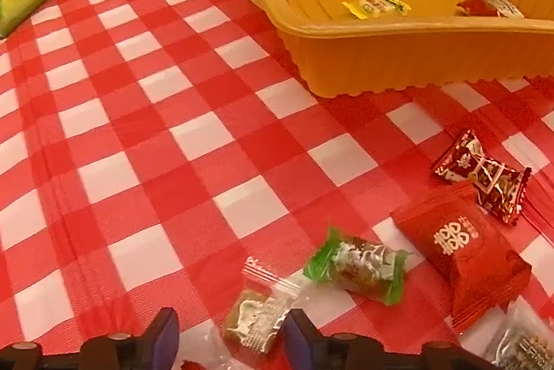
> Judging by the image, how wide do you think the green-wrapped candy located at (357, 267) is, in cm?
2.3
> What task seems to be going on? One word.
Sorting
> Based on this photo, what's the distance between the orange tray located at (418, 59) and the green-wrapped candy located at (357, 267), in cm?
12.7
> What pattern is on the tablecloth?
It has a red and white checkered pattern.
> Which lies at a shorter distance from the camera: the red-and-white candy located at (483, 176) or the yellow candy located at (374, 4)?
red-and-white candy
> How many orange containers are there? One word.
One
